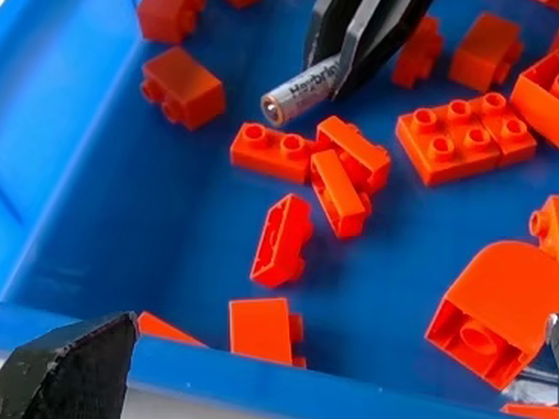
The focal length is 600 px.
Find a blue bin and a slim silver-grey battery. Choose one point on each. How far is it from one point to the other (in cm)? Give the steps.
Blue bin: at (40, 201), depth ≈ 21.2 cm
Slim silver-grey battery: at (297, 95), depth ≈ 22.8 cm
Difference across the image ≈ 10.1 cm
Depth difference = 22.8 - 21.2 = 1.6 cm
Straight-line distance = √(difference across the image² + depth difference²) = √(10.1² + 1.6²) = 10.2 cm
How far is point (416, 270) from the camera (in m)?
0.21
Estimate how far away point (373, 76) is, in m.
0.25
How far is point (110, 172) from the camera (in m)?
0.23
